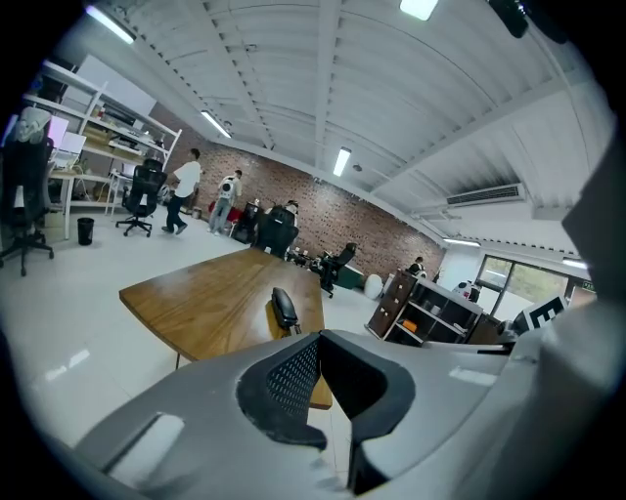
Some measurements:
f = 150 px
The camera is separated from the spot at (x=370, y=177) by 3.12 m.
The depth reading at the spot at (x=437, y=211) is 2.47 m.
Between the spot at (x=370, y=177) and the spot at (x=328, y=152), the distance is 1.12 m.
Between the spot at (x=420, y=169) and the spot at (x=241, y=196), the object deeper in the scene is the spot at (x=241, y=196).
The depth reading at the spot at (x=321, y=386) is 0.26 m.
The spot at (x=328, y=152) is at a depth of 2.90 m.
